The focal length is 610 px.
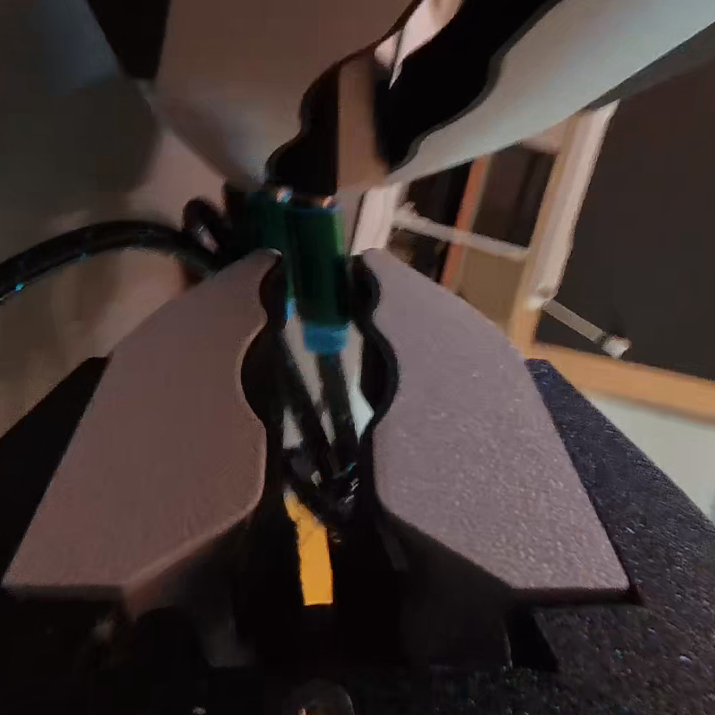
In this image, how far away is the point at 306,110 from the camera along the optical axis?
0.09 m

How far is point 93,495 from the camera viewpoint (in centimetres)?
7.3

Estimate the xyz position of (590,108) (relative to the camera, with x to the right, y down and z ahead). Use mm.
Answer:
(38, -42, 100)

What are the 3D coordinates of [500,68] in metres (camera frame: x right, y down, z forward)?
(0.020, -0.041, 0.083)

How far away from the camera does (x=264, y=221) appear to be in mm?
140

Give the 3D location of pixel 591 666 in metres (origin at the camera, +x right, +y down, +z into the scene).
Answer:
(0.022, 0.028, 0.062)

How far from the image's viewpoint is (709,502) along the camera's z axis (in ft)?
15.58

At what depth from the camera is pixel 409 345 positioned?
9.9 centimetres

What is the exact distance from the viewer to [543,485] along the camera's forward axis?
0.258 ft

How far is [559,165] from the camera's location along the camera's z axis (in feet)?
1.60

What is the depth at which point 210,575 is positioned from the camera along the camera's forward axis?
71 millimetres

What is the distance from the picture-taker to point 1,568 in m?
0.07
